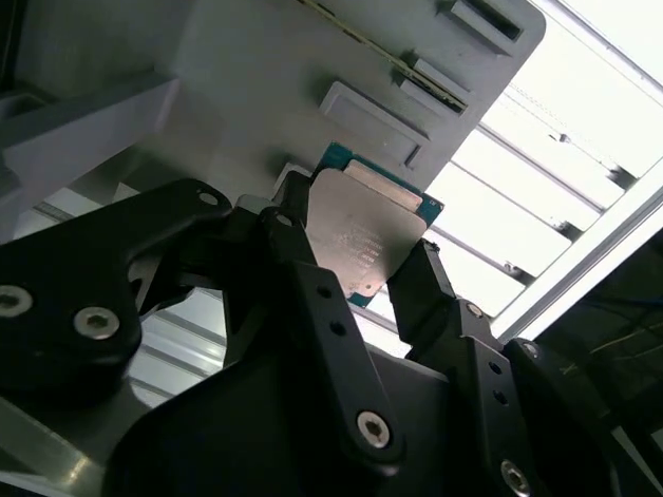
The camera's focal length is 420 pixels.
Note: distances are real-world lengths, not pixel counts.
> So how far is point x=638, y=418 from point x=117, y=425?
About 156.5 cm
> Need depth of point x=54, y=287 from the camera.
About 6.4 cm
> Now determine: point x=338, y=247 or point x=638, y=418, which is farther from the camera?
Point x=638, y=418
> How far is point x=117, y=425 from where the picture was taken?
About 5.9 cm
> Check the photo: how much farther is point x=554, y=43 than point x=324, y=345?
About 13.2 cm
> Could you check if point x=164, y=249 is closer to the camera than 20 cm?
Yep
